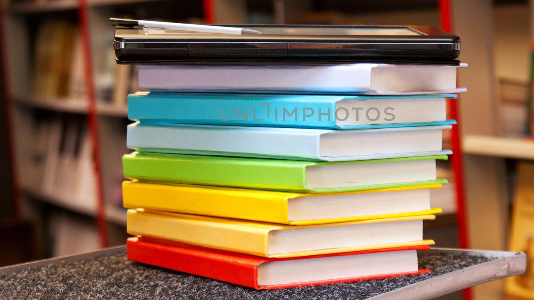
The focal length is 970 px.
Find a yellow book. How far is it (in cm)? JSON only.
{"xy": [279, 203], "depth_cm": 67.7}
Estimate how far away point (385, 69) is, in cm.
69.1
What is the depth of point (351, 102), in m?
0.681
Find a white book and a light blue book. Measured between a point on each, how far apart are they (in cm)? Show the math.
White book: at (286, 142), depth: about 68.5 cm
Light blue book: at (291, 108), depth: about 69.3 cm
Offset across the image: about 2.4 cm
Depth offset = 69.3 - 68.5 = 0.8 cm
Total distance = sqrt(offset across the image^2 + depth offset^2) = sqrt(2.4^2 + 0.8^2) = 2.5 cm
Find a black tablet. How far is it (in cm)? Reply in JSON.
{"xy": [285, 44], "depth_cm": 68.6}
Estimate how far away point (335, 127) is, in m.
0.675
